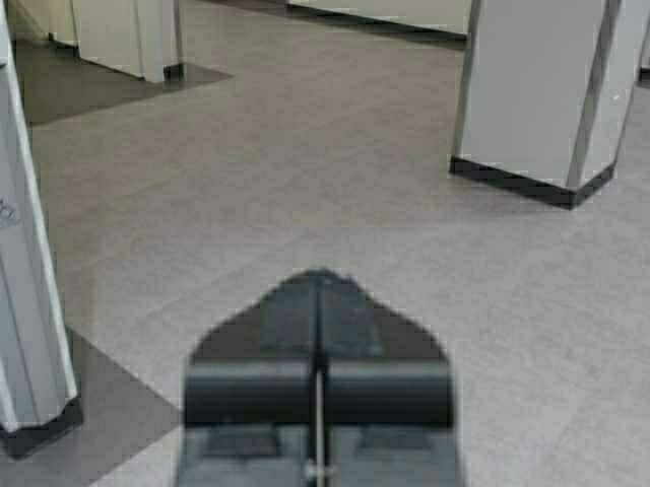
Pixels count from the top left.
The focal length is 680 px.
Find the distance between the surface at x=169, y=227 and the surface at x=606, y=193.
Roughly 6.5ft
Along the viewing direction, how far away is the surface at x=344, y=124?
Roughly 12.6ft
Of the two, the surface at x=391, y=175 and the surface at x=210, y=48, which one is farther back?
The surface at x=210, y=48
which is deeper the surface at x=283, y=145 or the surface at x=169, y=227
The surface at x=283, y=145
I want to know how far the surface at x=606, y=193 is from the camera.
Roughly 10.2ft
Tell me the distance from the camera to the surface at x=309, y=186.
Roughly 10.1ft
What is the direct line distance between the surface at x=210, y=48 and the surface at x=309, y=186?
Roughly 9.4ft
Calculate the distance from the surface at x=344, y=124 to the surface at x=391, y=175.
Roughly 2.5ft
